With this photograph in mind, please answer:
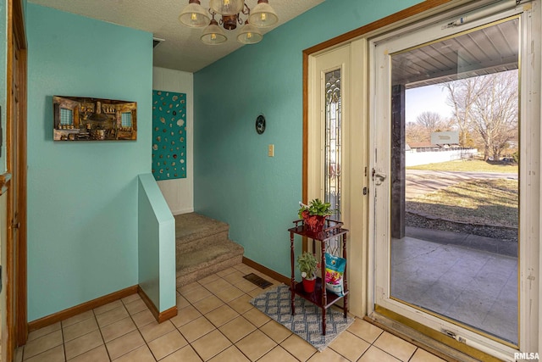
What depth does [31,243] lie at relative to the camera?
215cm

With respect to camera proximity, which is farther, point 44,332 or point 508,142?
point 44,332

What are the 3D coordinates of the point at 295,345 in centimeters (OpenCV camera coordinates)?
(17, 116, 190)

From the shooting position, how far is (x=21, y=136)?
2.04 metres

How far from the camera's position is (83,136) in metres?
2.31

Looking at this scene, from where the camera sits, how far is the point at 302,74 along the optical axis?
248 centimetres

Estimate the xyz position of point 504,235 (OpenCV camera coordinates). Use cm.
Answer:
(140, 32, 161)

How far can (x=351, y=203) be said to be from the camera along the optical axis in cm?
220

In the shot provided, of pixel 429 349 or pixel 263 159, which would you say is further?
pixel 263 159

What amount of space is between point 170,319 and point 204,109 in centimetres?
273

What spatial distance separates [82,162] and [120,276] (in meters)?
1.12

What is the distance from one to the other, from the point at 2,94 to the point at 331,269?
6.84ft

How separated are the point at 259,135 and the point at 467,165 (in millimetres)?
1902

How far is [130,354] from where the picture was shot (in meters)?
1.84

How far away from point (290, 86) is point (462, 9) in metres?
1.38

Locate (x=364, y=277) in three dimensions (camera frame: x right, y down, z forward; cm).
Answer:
(75, 77, 214)

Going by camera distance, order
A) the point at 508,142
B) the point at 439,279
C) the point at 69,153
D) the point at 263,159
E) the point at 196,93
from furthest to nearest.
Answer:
the point at 196,93 > the point at 263,159 > the point at 69,153 > the point at 439,279 > the point at 508,142

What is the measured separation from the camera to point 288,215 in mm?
2697

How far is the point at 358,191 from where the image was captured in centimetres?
214

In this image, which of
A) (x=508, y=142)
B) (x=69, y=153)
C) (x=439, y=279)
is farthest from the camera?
(x=69, y=153)

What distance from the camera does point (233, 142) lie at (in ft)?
11.1

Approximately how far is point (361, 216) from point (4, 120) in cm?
210

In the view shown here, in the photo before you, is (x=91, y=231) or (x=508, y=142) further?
(x=91, y=231)
